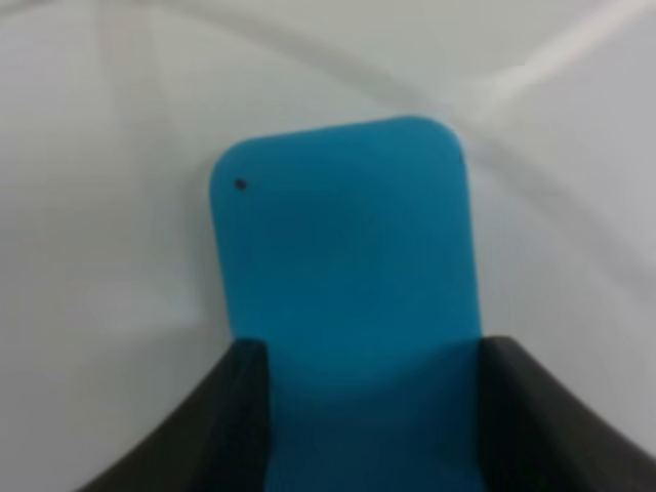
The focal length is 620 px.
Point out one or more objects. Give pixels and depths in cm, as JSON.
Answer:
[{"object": "white board", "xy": [104, 205], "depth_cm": 13.2}, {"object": "eraser", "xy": [349, 257], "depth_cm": 11.8}]

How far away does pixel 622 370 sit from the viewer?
0.435ft

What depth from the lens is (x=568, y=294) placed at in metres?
0.132

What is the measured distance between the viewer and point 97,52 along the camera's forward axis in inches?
5.18

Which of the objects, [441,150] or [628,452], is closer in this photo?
[628,452]

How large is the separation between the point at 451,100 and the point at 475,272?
37 mm

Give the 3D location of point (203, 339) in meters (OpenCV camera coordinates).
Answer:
(-0.028, 0.019, 0.133)

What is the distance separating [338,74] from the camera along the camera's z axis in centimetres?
13.1

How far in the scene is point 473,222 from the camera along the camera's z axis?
0.131 m

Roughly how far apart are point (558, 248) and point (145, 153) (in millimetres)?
89

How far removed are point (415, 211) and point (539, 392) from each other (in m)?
0.039

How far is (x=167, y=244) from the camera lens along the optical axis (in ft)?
0.434

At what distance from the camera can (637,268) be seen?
132 mm

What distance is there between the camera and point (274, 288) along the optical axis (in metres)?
0.119

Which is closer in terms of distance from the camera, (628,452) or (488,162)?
(628,452)

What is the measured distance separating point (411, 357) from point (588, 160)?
0.056 m

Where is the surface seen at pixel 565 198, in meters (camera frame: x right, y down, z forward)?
(0.049, -0.011, 0.131)
